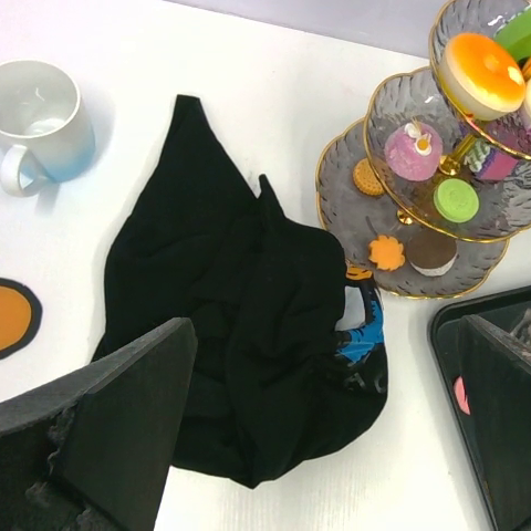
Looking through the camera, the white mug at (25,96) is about 0.46 metres away.
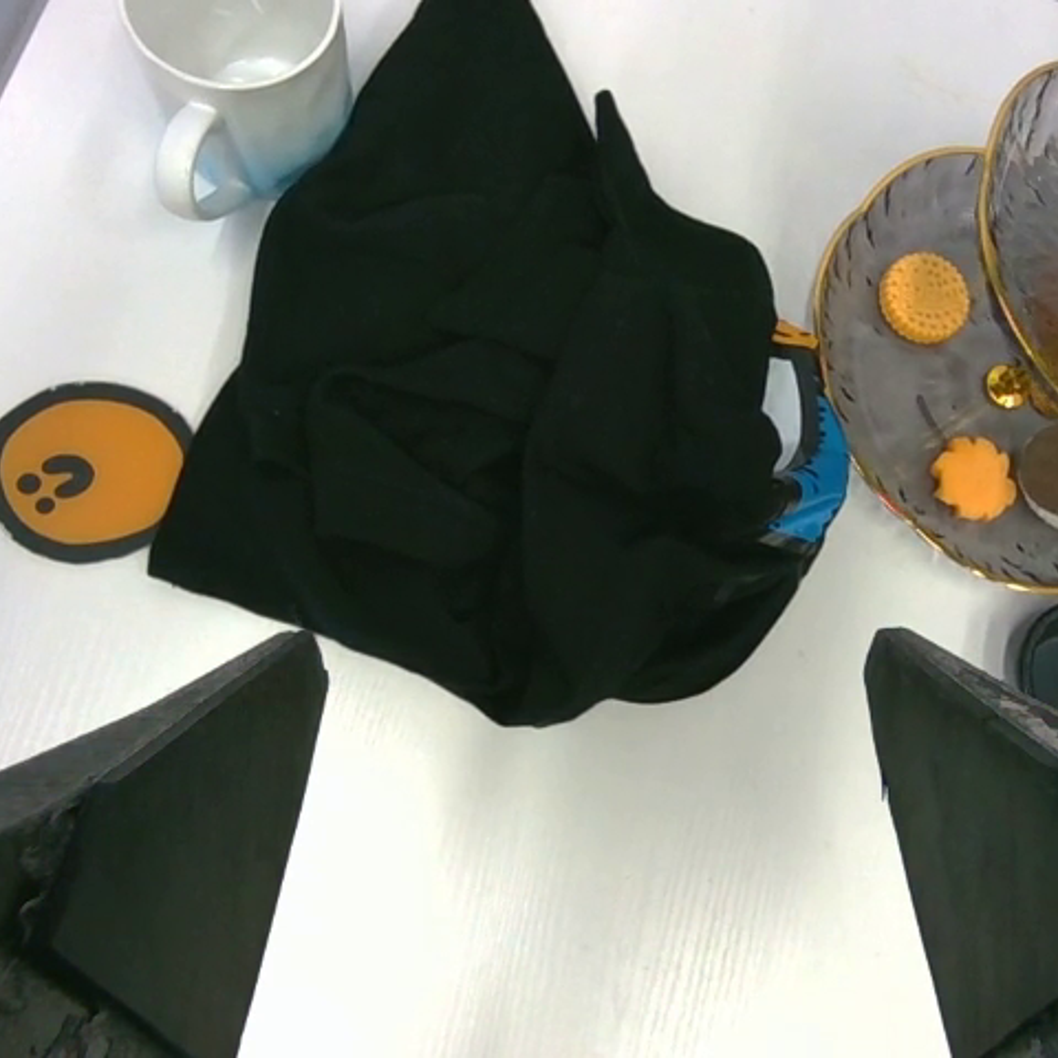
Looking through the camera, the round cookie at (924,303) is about 0.49 metres away.
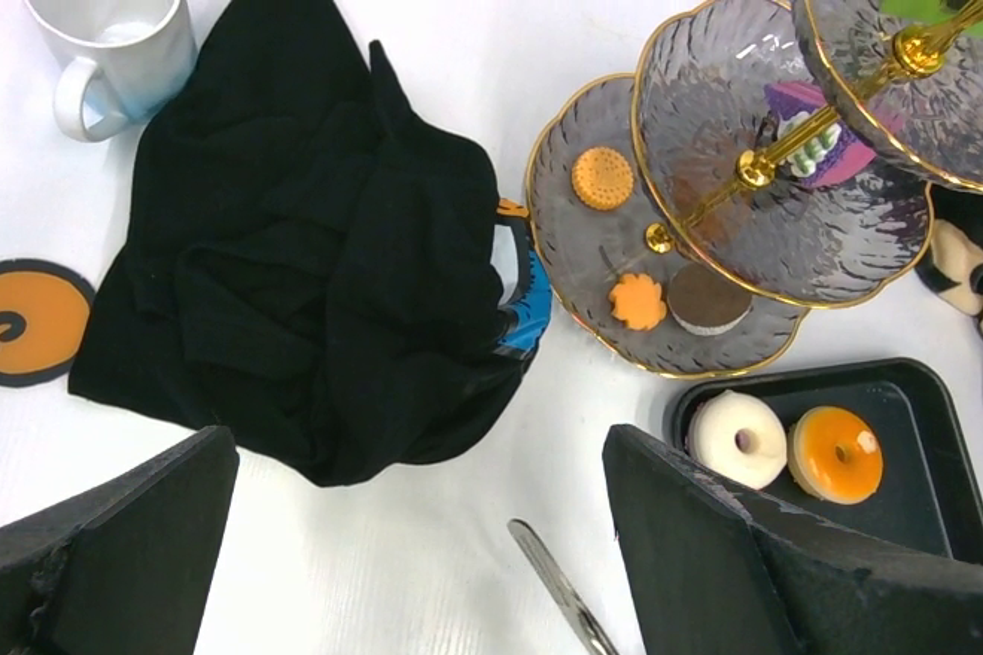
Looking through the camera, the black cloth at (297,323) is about 0.38 metres away.
